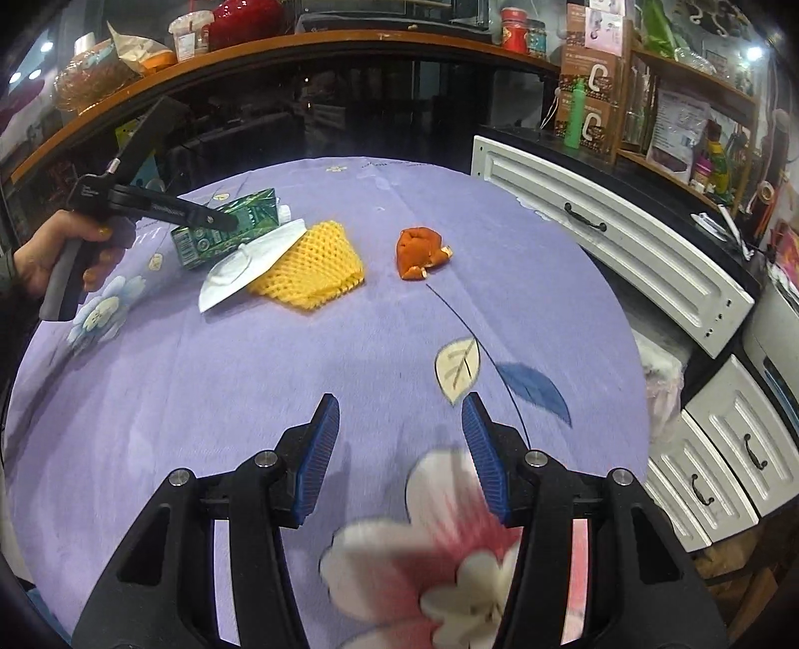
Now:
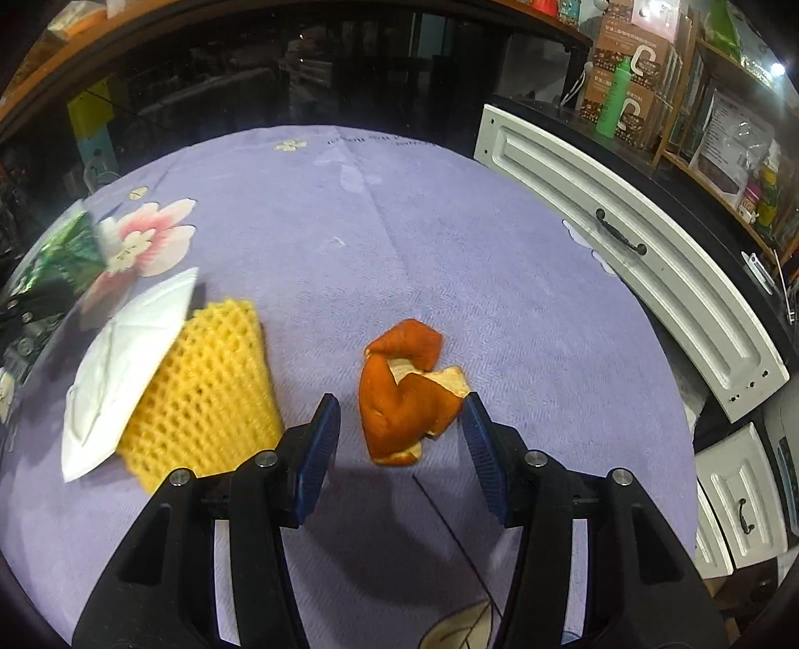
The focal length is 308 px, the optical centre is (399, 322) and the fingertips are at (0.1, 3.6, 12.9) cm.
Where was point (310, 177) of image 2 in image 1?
[356, 185]
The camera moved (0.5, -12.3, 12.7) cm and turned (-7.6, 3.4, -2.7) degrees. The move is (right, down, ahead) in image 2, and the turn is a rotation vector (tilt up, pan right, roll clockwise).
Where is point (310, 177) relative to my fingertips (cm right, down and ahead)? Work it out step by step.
Same point in image 1: (356, 185)
Lens distortion: too large to triangulate
Depth by eye ≈ 24.6 cm
Right of the camera ≈ -8.0 cm
Down from the camera ≈ -13.0 cm
Offset = (right, down, depth) − fingertips = (-8.0, -13.0, 24.6) − (0.1, 3.6, 12.9) = (-8.1, -16.6, 11.7) cm
Between the fingers? no
